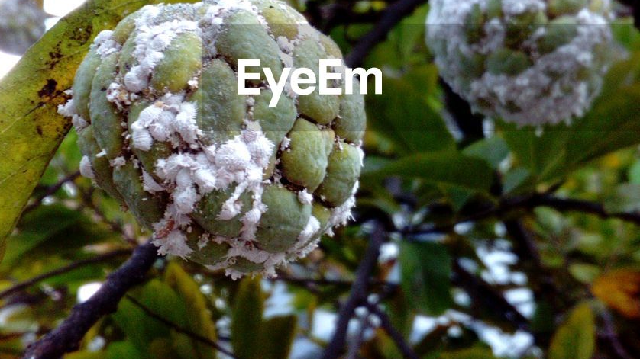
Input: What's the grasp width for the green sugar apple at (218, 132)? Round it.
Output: 7cm
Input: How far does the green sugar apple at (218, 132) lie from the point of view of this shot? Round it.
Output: 24cm
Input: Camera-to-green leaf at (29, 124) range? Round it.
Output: 27cm
